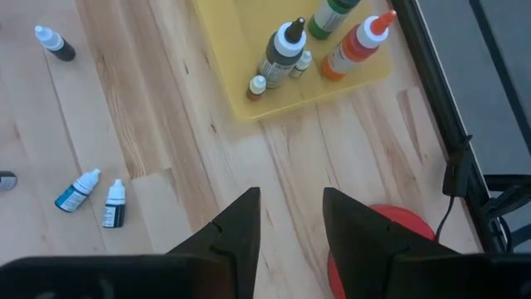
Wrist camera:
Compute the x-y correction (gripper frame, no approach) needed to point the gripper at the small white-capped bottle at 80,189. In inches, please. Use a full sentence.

The in-plane displacement from the gripper axis to the small white-capped bottle at 80,189 amounts to 7.7 inches left and 2.9 inches down.

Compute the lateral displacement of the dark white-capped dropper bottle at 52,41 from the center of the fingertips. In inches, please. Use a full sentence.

The side offset from the fingertips to the dark white-capped dropper bottle at 52,41 works out to 8.6 inches left.

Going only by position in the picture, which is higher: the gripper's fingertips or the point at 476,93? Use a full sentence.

In the picture, the point at 476,93 appears higher than the gripper's fingertips.

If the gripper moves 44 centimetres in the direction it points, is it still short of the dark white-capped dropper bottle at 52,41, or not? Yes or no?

no

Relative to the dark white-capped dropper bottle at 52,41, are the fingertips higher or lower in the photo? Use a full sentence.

In the photo, the fingertips appear lower than the dark white-capped dropper bottle at 52,41.

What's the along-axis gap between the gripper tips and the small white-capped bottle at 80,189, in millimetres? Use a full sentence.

Counting only the direction the gripper points, the small white-capped bottle at 80,189 is ahead of the jaw tips by 137 millimetres.

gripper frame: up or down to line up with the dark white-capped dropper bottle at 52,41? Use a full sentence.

To aim directly at the dark white-capped dropper bottle at 52,41, the end effector must shift, in its own frame, up.

